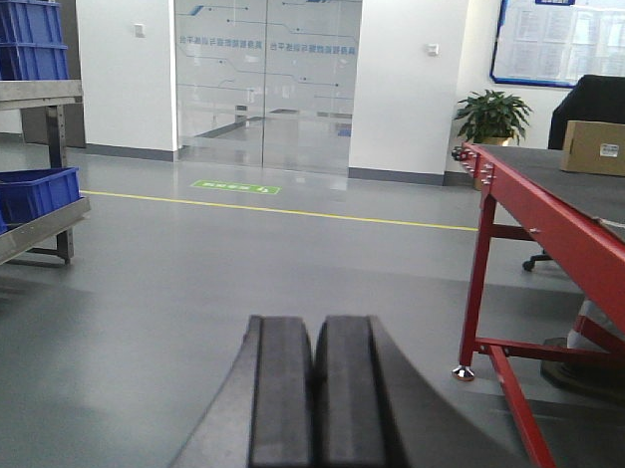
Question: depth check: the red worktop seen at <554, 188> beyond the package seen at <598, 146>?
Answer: no

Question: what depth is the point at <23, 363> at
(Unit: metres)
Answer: roughly 1.65 m

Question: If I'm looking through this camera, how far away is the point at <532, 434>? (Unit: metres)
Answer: roughly 1.27 m

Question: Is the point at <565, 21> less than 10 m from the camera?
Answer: yes

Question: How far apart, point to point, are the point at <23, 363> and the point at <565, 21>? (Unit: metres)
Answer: roughly 4.87 m

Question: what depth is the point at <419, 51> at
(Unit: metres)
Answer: roughly 4.40 m

